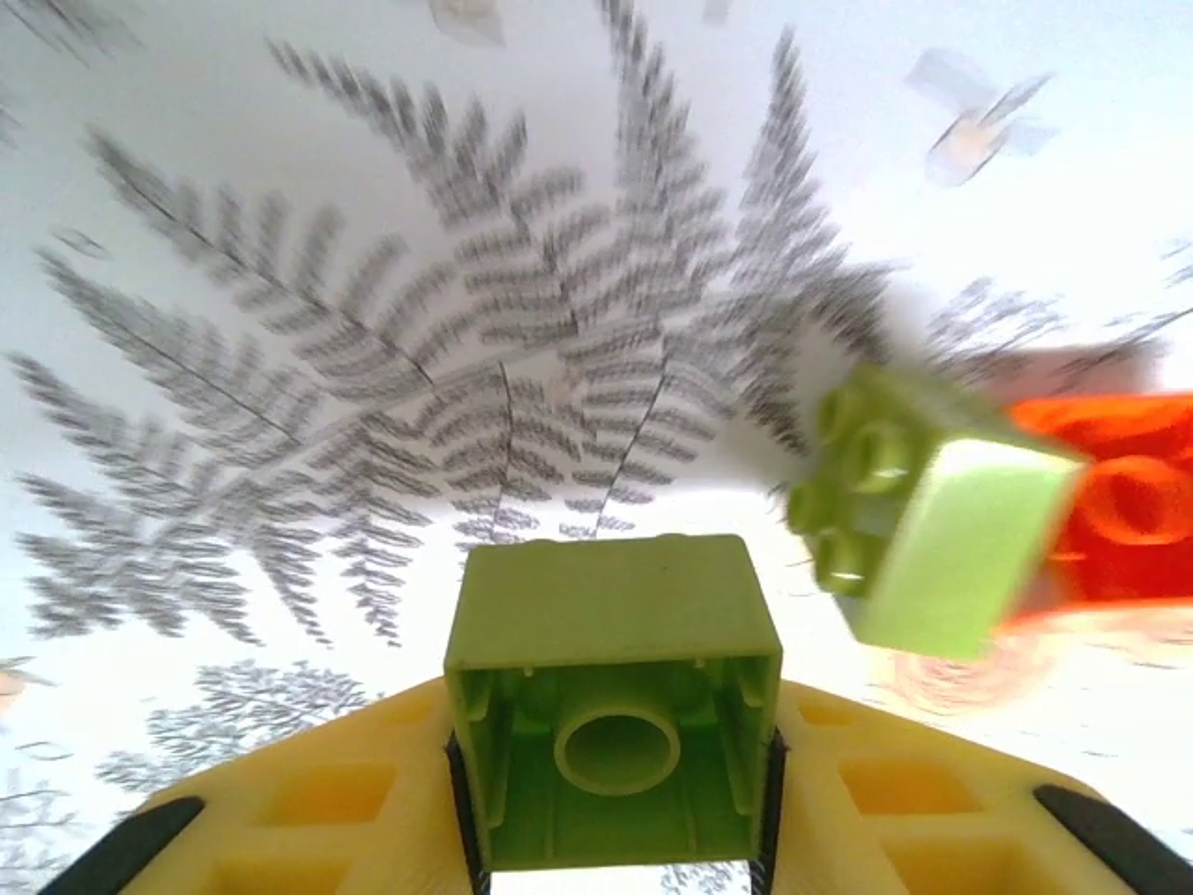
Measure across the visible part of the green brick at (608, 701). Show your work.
Actual span ~ 3.2 cm
Endpoints: (453, 708), (776, 694)
Span in pixels = sqrt((776 - 453)**2 + (708 - 694)**2) = 323 px
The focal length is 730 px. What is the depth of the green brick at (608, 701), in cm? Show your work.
Depth = focal length * actual span / span in pixels = 730 * 3.2 / 323 = 7.2 cm
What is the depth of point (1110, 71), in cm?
10.0
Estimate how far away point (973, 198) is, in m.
0.106
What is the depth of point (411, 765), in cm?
6.9
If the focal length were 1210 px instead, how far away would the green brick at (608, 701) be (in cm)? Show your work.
Depth = focal length * actual span / span in pixels = 1210 * 3.2 / 323 = 12.0 cm
